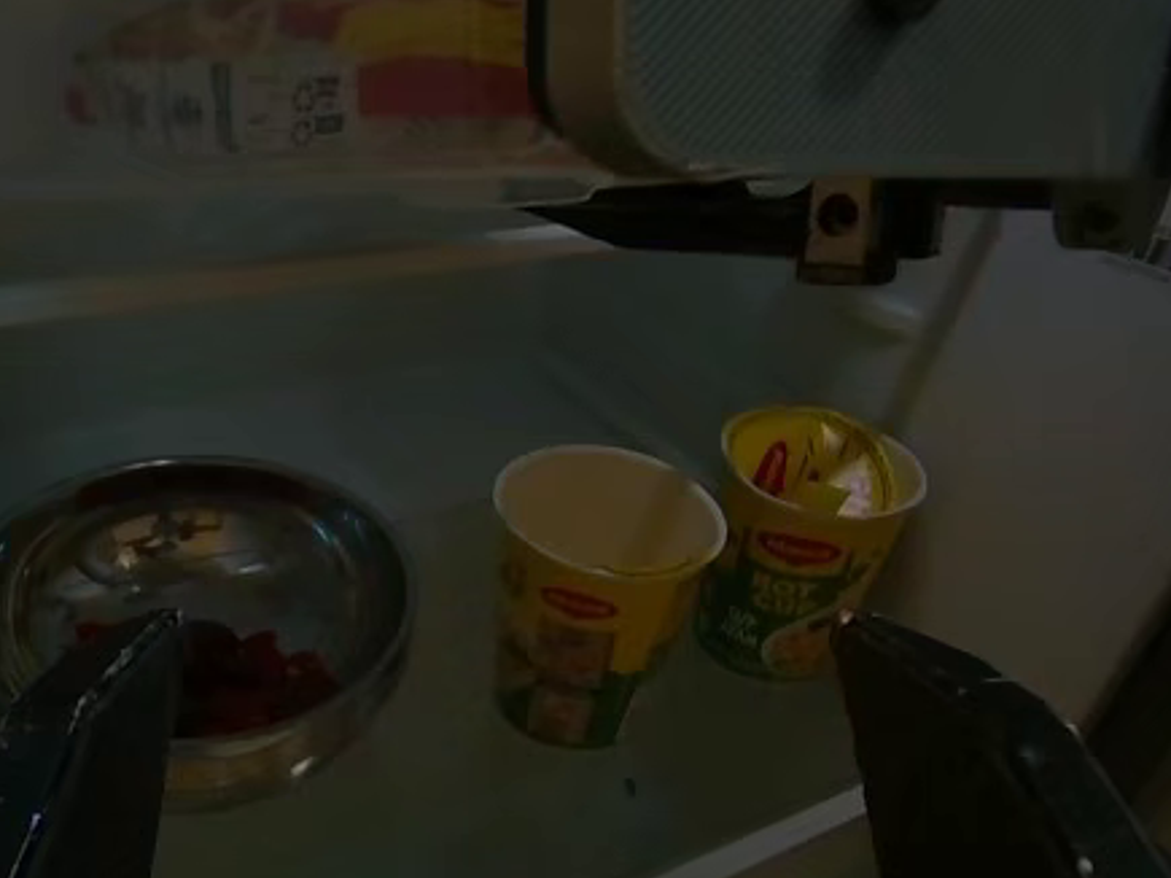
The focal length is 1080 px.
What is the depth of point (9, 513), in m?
0.390
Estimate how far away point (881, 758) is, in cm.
9.6
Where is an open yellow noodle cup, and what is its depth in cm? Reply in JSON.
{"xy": [604, 583], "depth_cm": 37.5}
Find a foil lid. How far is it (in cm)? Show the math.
Pixel: (808, 464)
Endpoints: (730, 446), (895, 474)
Size in pixels = sqrt((895 - 730)**2 + (474 - 446)**2) = 167 px
Physical size ~ 6.9 cm
Depth = focal length * physical size / size in pixels = 1080 * 6.9 / 167 = 44.6 cm
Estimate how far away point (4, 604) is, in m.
0.374
